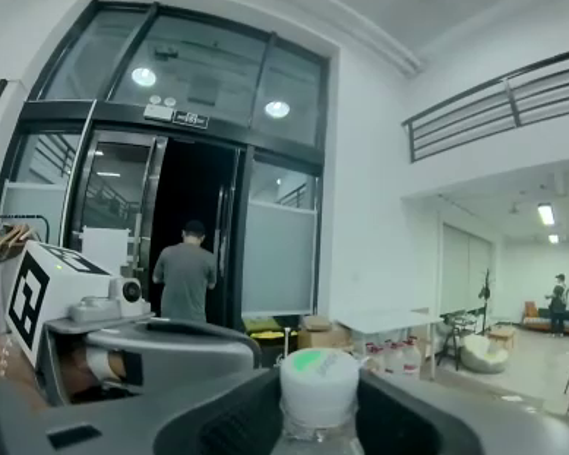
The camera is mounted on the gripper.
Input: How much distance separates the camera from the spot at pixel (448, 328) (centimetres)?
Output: 282.8 cm
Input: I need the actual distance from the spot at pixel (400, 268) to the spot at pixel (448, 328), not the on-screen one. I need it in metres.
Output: 1.599 m
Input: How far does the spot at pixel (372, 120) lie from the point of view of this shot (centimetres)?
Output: 288.3 cm
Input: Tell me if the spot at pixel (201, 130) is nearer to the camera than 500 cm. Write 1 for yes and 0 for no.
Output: 1
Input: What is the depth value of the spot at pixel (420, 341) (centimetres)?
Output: 204.3 cm
